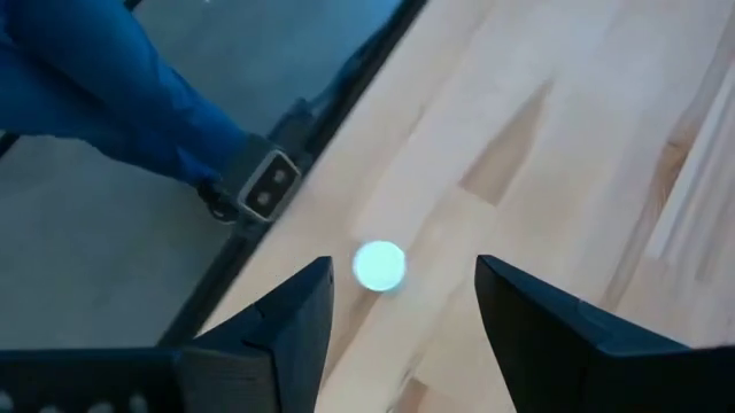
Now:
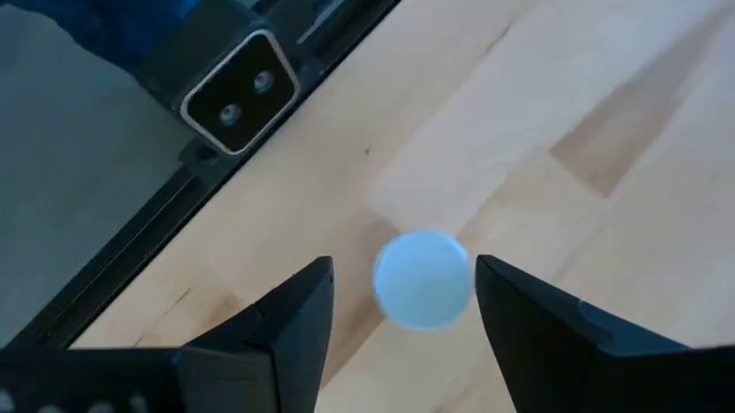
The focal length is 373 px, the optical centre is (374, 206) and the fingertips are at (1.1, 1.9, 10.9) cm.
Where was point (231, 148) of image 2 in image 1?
[266, 217]
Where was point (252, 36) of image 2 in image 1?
[274, 156]
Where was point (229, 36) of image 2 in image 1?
[261, 158]
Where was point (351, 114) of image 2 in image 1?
[334, 182]
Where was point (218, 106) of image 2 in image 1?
[256, 194]
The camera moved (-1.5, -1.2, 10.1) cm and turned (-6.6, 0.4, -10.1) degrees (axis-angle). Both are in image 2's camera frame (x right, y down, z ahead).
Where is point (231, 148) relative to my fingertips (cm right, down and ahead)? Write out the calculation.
Match in image 1: (266, 217)
Lens distortion: small
Without the rotation = (266, 217) rotated by (6.6, -0.4, 10.1) degrees = (266, 155)
Shift in x = 266 - 231 = 35 px
Pixels from centre = 266 - 374 = -108 px
Depth = (focal length · move right - pixels from centre · move ahead) / shift = (373 · (-1.5) - (-108) · 10.1) / 35 = (-559.5 - (-1090.8)) / 35 = 531.3 / 35 = 15.2 cm
Right of the camera = (x - centre x) · depth / focal length = (231 - 374) · 15.2 / 373 = -5.8 cm
Down from the camera = (y - centre y) · depth / focal length = (148 - 206) · 15.2 / 373 = -2.4 cm
From the fingertips = (right, down, depth) - fingertips = (-5.8, -2.4, 15.2) - (1.1, 1.9, 10.9) = (-6.9, -4.3, 4.3) cm
Would closing now pinch that exact spot? no
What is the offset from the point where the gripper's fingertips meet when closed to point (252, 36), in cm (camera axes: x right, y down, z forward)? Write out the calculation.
Match in image 1: (274, 156)
Lens distortion: small
Without the rotation = (274, 156) rotated by (6.6, -0.4, 10.1) degrees = (283, 94)
Shift in y = 94 - 36 = 58 px
Pixels from centre = 94 - 206 = -112 px
Depth = (focal length · move down - pixels from centre · move ahead) / shift = (373 · (-1.2) - (-112) · 10.1) / 58 = (-447.6 - (-1131.2)) / 58 = 683.6 / 58 = 11.8 cm
Right of the camera = (x - centre x) · depth / focal length = (252 - 374) · 11.8 / 373 = -3.9 cm
Down from the camera = (y - centre y) · depth / focal length = (36 - 206) · 11.8 / 373 = -5.4 cm
From the fingertips = (right, down, depth) - fingertips = (-3.9, -5.4, 11.8) - (1.1, 1.9, 10.9) = (-5.0, -7.3, 0.9) cm
Would closing now pinch that exact spot? no
